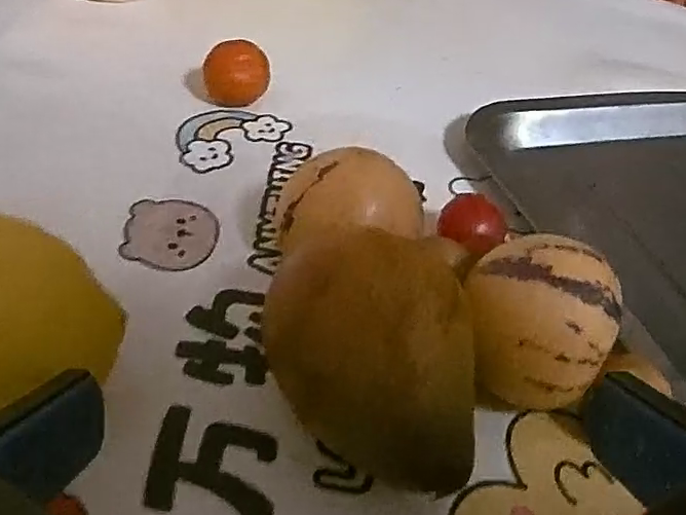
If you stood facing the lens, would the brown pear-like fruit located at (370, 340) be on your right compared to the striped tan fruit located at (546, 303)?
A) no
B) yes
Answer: B)
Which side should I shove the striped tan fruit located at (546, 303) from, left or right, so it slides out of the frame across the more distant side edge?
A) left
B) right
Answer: B)
